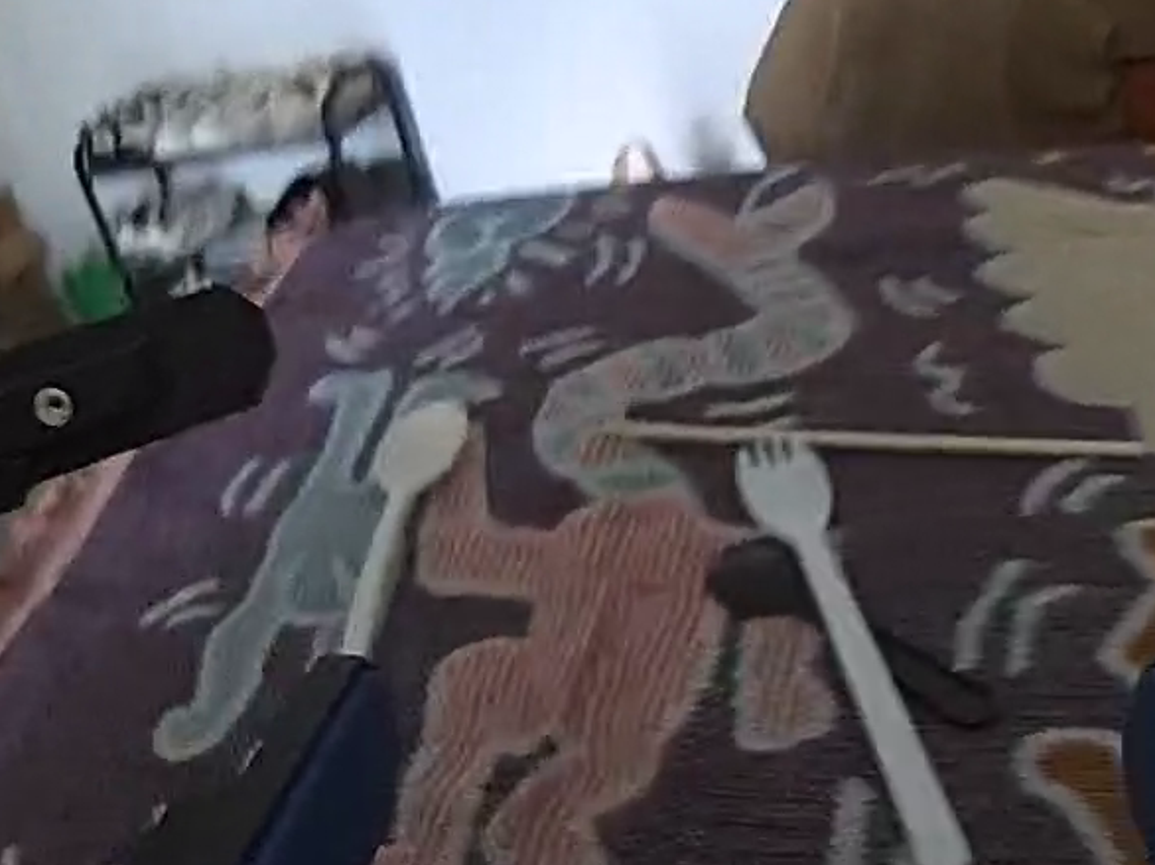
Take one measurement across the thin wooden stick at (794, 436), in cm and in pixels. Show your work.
True size ≈ 19.2 cm
Endpoints: (600, 429), (1151, 449)
Size in the image = sqrt((1151 - 600)^2 + (449 - 429)^2) = 551 px
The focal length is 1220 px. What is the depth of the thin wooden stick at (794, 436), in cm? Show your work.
Depth = focal length * true size / size in the image = 1220 * 19.2 / 551 = 42.5 cm
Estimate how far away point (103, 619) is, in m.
0.39
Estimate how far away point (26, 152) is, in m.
2.22
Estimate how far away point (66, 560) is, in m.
0.43
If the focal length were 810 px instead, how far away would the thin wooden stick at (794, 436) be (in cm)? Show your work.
Depth = focal length * true size / size in the image = 810 * 19.2 / 551 = 28.2 cm
